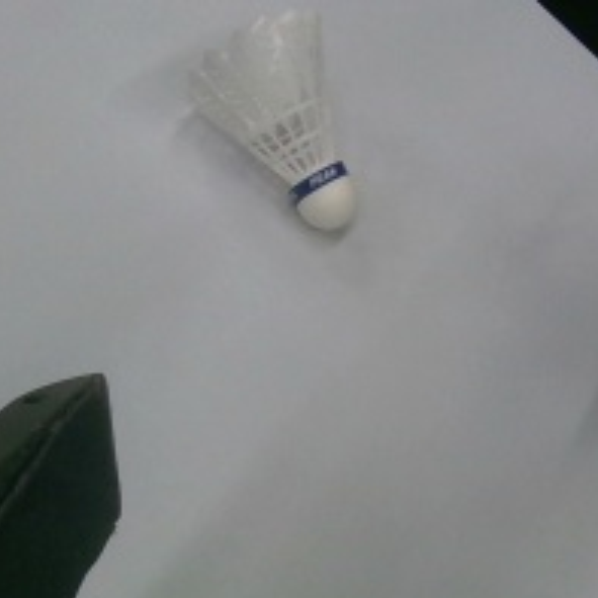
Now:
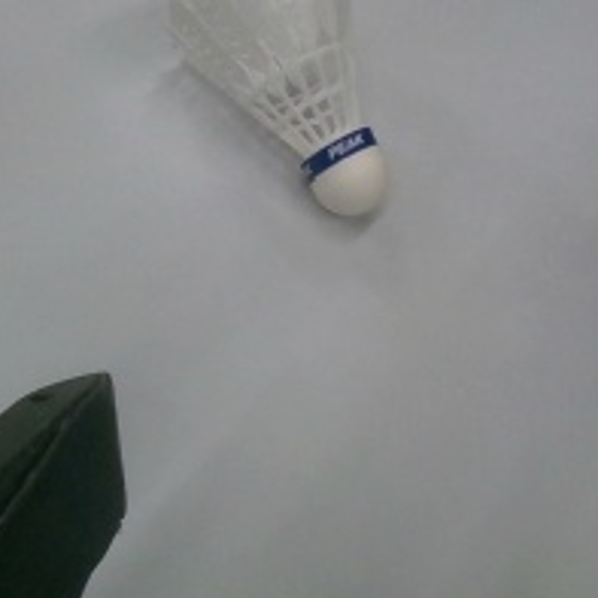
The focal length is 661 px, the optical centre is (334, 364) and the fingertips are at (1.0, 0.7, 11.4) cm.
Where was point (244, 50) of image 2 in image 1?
[243, 105]
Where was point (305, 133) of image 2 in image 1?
[292, 166]
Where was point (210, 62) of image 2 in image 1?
[217, 113]
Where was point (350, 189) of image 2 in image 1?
[328, 209]
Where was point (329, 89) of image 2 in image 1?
[309, 134]
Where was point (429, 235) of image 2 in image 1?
[393, 244]
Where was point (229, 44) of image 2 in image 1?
[231, 101]
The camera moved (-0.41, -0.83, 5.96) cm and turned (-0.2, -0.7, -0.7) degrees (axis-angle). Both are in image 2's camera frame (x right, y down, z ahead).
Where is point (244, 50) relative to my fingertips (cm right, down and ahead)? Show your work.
Same point in image 1: (243, 105)
Lens distortion: small
With the camera's turn undone = (243, 105) rotated by (0.2, 0.7, 0.7) degrees = (254, 102)
Parallax in y = 102 - 50 = 52 px
Pixels from centre = 102 - 364 = -262 px
Depth = (focal length * move down - pixels from centre * move ahead) / parallax = (661 * (-0.83) - (-262) * 5.96) / 52 = (-548.63 - (-1561.52)) / 52 = 1012.89 / 52 = 19.5 cm
Right of the camera = (x - centre x) * depth / focal length = (244 - 334) * 19.5 / 661 = -2.7 cm
Down from the camera = (y - centre y) * depth / focal length = (50 - 364) * 19.5 / 661 = -9.3 cm
From the fingertips = (right, down, depth) - fingertips = (-2.7, -9.3, 19.5) - (1.0, 0.7, 11.4) = (-3.7, -10.0, 8.1) cm
Between the fingers? no
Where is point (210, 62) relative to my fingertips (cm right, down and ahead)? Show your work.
Same point in image 1: (217, 113)
Lens distortion: small
With the camera's turn undone = (217, 113) rotated by (0.2, 0.7, 0.7) degrees = (228, 110)
Parallax in y = 110 - 62 = 48 px
Pixels from centre = 110 - 364 = -254 px
Depth = (focal length * move down - pixels from centre * move ahead) / parallax = (661 * (-0.83) - (-254) * 5.96) / 48 = (-548.63 - (-1513.84)) / 48 = 965.21 / 48 = 20.1 cm
Right of the camera = (x - centre x) * depth / focal length = (210 - 334) * 20.1 / 661 = -3.8 cm
Down from the camera = (y - centre y) * depth / focal length = (62 - 364) * 20.1 / 661 = -9.2 cm
From the fingertips = (right, down, depth) - fingertips = (-3.8, -9.2, 20.1) - (1.0, 0.7, 11.4) = (-4.8, -9.9, 8.7) cm
Between the fingers? no
